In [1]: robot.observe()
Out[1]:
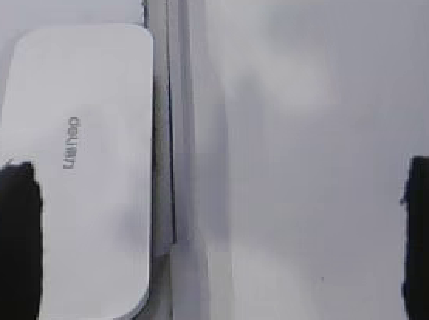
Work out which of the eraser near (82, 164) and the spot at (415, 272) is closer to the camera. the spot at (415, 272)
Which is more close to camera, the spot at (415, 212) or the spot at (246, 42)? the spot at (415, 212)
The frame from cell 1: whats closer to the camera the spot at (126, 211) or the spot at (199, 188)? the spot at (126, 211)
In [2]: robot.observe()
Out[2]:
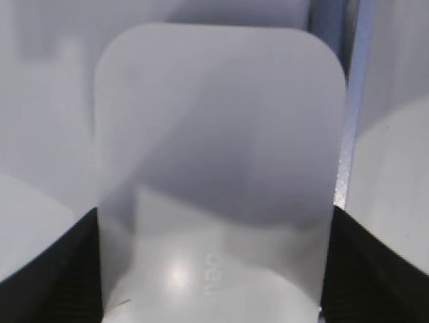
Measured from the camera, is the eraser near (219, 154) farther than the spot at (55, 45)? no
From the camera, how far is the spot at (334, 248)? 103 mm
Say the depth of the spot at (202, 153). 100 mm
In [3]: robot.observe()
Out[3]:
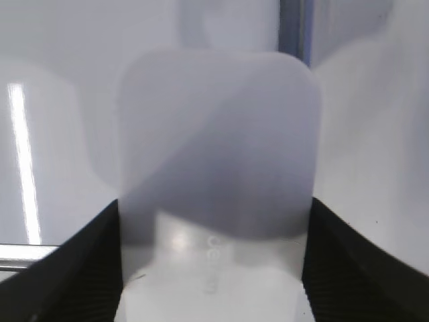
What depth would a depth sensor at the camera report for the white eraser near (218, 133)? 100 mm
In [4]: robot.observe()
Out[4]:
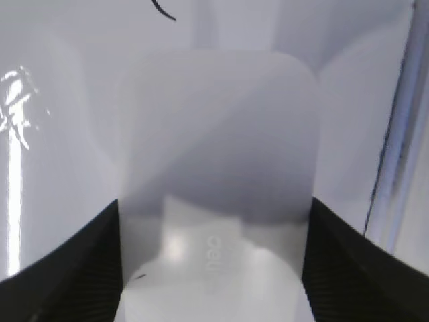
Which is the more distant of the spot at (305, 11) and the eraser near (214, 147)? the spot at (305, 11)
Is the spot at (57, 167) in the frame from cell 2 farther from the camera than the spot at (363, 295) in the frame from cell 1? no
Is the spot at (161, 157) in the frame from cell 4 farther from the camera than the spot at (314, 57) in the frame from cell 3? no
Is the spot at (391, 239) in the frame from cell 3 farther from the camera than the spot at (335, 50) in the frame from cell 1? no
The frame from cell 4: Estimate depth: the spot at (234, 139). 102 mm
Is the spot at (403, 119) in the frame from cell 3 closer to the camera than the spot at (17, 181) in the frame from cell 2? no
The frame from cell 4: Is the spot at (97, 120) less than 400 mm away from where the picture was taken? yes
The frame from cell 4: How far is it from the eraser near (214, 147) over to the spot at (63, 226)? 167 mm
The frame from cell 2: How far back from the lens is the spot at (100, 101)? 95 mm
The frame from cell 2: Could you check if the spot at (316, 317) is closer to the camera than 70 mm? no
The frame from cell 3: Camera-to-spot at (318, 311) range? 100 mm
